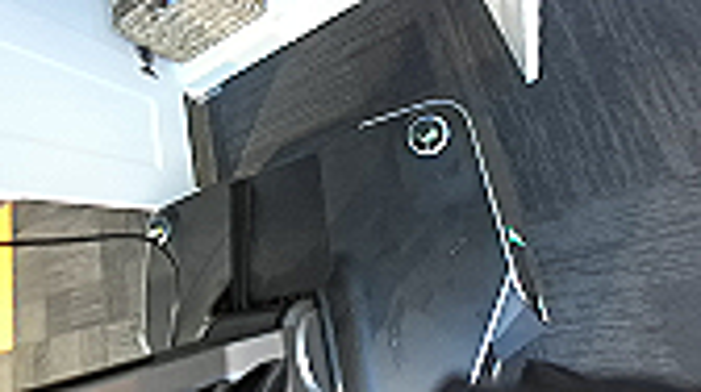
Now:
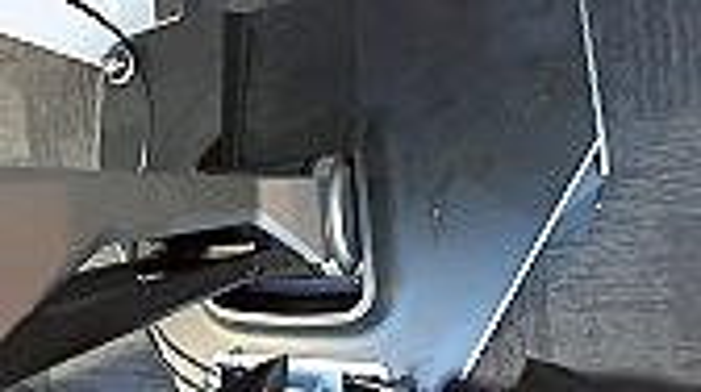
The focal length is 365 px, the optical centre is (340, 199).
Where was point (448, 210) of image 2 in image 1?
[403, 339]
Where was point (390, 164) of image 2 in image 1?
[354, 301]
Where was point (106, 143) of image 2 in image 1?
[151, 292]
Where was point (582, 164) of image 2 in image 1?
[500, 295]
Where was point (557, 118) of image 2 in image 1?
[476, 255]
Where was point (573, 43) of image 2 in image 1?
[478, 194]
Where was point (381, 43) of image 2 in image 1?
[341, 202]
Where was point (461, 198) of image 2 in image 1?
[411, 327]
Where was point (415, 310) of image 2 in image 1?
out of view
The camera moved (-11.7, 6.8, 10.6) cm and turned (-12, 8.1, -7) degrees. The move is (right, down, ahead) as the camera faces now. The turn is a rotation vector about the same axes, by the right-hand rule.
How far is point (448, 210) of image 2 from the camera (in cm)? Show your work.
Match in image 1: (403, 339)
Lens distortion: small
Corrected for the turn = (403, 339) rotated by (12, -8.1, 7) degrees = (337, 259)
Shift in x = 337 - 448 = -111 px
Pixels from centre = 337 - 340 = -3 px
Depth = (focal length * move right - pixels from centre * move ahead) / shift = (365 * (-11.7) - (-3) * 10.6) / (-111) = (-4270.5 - (-31.8)) / (-111) = -4238.7 / (-111) = 38.2 cm
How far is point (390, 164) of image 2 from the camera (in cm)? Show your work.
Match in image 1: (354, 301)
Lens distortion: small
Corrected for the turn = (354, 301) rotated by (12, -8.1, 7) degrees = (295, 220)
Shift in x = 295 - 390 = -95 px
Pixels from centre = 295 - 340 = -45 px
Depth = (focal length * move right - pixels from centre * move ahead) / shift = (365 * (-11.7) - (-45) * 10.6) / (-95) = (-4270.5 - (-477)) / (-95) = -3793.5 / (-95) = 39.9 cm
